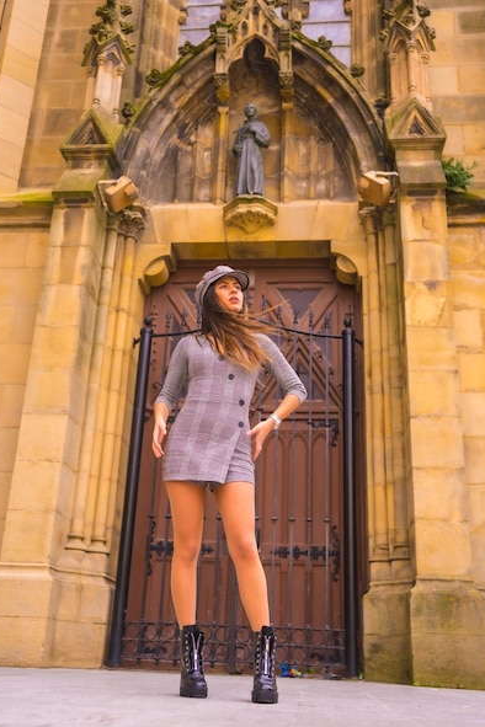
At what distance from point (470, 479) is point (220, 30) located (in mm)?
5439

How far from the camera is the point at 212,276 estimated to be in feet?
11.7

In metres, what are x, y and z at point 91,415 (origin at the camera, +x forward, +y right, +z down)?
(6.71, -1.36, 0.46)

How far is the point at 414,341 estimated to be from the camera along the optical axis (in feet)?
20.2

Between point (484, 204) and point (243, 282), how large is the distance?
4230 millimetres

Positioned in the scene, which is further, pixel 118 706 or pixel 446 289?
pixel 446 289

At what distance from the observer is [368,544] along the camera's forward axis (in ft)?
20.8

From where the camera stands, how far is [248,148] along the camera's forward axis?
792 centimetres

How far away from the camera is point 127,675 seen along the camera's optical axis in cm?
488

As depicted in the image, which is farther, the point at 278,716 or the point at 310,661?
the point at 310,661

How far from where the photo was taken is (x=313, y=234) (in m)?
7.61

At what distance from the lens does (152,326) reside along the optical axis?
722cm

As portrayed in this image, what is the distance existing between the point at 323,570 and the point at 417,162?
382cm

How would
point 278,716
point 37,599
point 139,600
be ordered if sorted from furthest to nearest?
point 139,600, point 37,599, point 278,716

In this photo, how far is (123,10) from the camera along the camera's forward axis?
8.31 meters

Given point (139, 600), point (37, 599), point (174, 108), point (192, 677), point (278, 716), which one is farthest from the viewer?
point (174, 108)

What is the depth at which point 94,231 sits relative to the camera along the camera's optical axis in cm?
705

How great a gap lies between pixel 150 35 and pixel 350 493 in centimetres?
601

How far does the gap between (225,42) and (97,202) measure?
247cm

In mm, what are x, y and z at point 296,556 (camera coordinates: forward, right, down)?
(6583, 471, 1699)

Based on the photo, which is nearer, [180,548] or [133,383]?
[180,548]

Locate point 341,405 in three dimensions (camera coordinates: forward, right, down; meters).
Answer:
(7.10, 0.94, 0.40)

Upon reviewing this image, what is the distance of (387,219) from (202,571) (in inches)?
147
